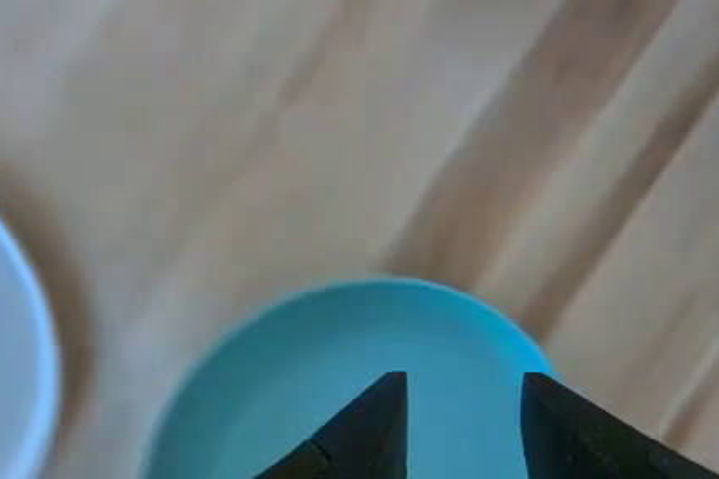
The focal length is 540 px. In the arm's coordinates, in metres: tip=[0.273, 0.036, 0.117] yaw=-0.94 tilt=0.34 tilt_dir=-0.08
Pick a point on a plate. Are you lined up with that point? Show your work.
Plate: pixel (361, 329)
Where the gripper would land: (382, 321)
Error right in the picture ≈ -0.009 m
Error up in the picture ≈ -0.004 m
Picture right, in the arm's axes = (cos(yaw), sin(yaw)) = (cos(-0.94), sin(-0.94)) = (0.590, -0.808)
Picture up, in the arm's axes = (-sin(yaw), cos(yaw)) = (0.808, 0.590)
Move = error right × picture right + error up × picture up = -0.009 × (0.590, -0.808) + (-0.004) × (0.808, 0.590) = (-0.009, 0.005) m
Target = tip + move = (0.273, 0.036) + (-0.009, 0.005) = (0.264, 0.041) m
Length of the move = √((-0.009)² + 0.005²) = 0.010 m
Lined up (within 0.02 m)? 0.010 < 0.02, so yes
